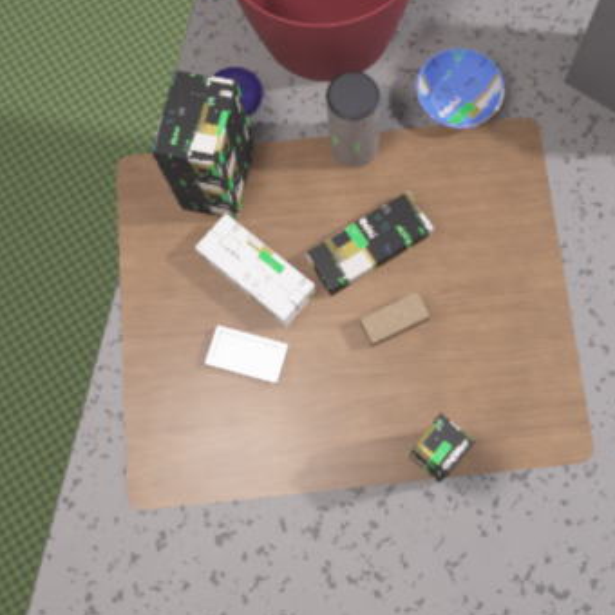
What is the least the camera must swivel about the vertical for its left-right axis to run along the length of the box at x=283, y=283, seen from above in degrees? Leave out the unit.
40
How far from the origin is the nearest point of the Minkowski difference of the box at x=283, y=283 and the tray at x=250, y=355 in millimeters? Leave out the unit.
20
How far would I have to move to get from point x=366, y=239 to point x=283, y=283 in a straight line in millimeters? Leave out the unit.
99
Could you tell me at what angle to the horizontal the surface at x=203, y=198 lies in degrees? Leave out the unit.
90
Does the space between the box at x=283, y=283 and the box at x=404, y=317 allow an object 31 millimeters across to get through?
yes
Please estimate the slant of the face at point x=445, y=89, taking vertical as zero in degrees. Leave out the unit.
89
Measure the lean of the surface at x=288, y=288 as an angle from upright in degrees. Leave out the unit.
90
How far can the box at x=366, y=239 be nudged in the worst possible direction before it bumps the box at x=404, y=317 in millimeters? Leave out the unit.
40
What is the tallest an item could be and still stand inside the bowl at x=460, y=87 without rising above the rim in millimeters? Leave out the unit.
27
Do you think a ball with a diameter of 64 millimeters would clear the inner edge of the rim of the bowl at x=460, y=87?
yes
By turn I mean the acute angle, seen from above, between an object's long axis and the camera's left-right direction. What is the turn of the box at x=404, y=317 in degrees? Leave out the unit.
25
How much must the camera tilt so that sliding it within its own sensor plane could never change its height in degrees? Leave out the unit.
14
